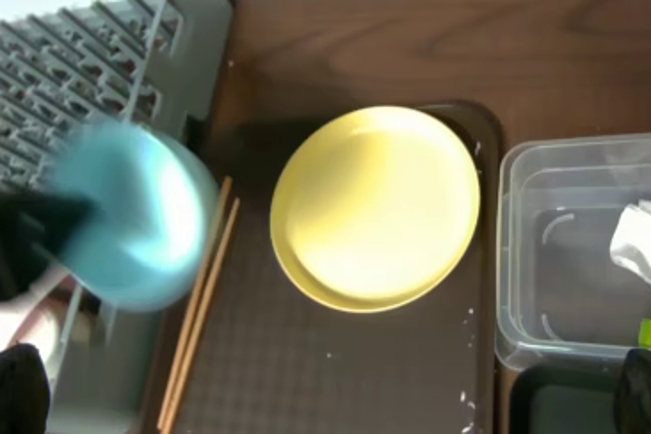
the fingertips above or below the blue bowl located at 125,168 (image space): below
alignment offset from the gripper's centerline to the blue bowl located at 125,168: 14.5 cm to the left, 8.9 cm down
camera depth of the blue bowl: 41.3 cm
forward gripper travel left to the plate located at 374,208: 38.2 cm
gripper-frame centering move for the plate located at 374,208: 4.1 cm to the right, 15.8 cm down
